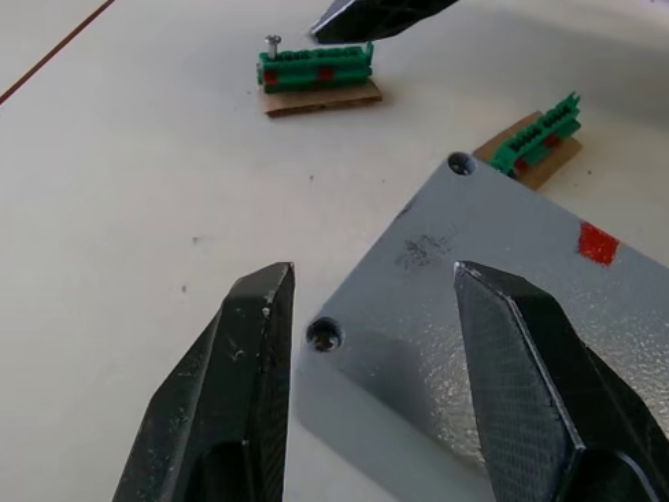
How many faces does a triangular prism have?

Five faces

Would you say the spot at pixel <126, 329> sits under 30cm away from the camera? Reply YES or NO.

YES

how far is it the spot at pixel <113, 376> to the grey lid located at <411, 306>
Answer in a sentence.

Taking depth into account, the spot at pixel <113, 376> and the grey lid located at <411, 306> are 9.3cm apart.

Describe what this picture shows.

Two dark gripper fingers reach over a grey plate with holes near its corners, on a pale surface where two green parts sit on small brown pieces and another dark object pokes in at the top.

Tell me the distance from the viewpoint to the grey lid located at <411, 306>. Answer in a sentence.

Measured from the camera, the grey lid located at <411, 306> is 12.2cm away.

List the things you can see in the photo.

Gripper fingers, a grey plate, two green parts on brown pieces, a screw, a dark object at the top, a pale surface

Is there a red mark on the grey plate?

Yes, there is a red patch on the plate.

